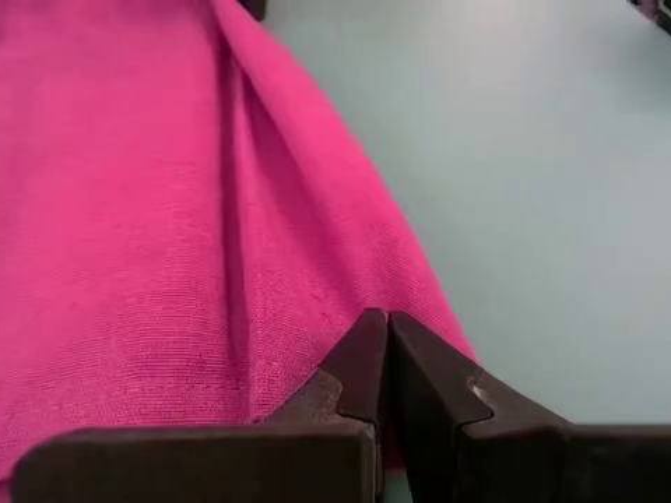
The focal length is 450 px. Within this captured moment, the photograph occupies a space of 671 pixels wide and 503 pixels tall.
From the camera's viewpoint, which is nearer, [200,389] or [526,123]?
[200,389]

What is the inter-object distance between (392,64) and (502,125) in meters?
0.048

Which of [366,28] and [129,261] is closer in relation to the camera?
[129,261]

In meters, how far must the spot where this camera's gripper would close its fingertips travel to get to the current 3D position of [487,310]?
0.030

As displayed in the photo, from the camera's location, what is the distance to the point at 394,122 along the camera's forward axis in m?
0.155

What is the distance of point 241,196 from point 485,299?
0.252 ft

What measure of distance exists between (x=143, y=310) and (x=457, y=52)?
14.6 centimetres

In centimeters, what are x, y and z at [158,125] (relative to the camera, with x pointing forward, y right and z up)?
(15.7, -6.1, 4.4)

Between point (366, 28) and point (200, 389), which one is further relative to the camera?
point (366, 28)

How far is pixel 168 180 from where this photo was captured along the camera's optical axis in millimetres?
143

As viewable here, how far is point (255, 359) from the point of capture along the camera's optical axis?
0.109 meters

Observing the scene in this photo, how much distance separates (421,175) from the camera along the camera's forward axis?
0.142 metres

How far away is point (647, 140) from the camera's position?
153mm

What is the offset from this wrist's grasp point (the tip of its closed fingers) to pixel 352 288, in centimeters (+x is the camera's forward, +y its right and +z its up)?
(0.6, -0.8, 1.1)

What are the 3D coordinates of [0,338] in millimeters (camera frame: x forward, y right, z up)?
(118, -87, -23)

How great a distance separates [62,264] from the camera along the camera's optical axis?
12.8cm

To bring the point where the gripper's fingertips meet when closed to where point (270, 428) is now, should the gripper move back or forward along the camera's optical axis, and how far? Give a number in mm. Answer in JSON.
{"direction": "back", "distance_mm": 73}

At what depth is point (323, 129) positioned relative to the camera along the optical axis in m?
0.142

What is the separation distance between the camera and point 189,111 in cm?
15.9

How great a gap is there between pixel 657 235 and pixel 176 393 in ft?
0.463

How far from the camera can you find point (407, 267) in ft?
0.371

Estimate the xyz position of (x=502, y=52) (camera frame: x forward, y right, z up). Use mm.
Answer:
(175, 65, 78)

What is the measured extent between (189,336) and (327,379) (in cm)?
5.7

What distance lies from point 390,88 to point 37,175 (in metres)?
0.123

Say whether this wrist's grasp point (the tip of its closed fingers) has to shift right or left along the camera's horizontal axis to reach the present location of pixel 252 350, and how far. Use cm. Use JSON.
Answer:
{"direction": "left", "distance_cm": 3.3}
